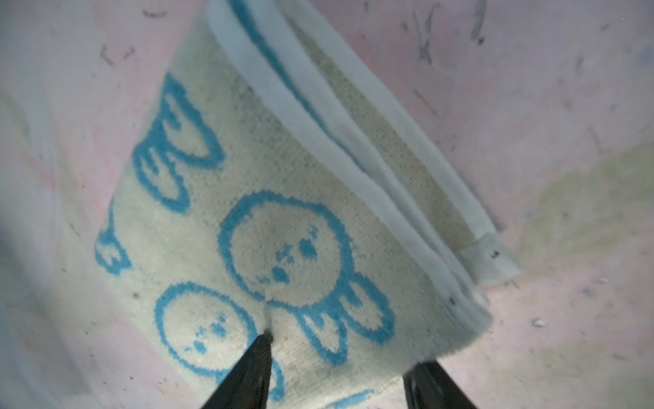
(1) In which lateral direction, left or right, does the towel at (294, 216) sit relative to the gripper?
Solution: left
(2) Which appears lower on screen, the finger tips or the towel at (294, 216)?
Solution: the finger tips
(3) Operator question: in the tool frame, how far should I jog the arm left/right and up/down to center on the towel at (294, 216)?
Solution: left: 1.5 centimeters / up: 4.5 centimeters
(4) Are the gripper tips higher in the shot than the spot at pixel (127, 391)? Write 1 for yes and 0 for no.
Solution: 1
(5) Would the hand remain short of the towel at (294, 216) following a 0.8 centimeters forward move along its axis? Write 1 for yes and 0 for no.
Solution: 1
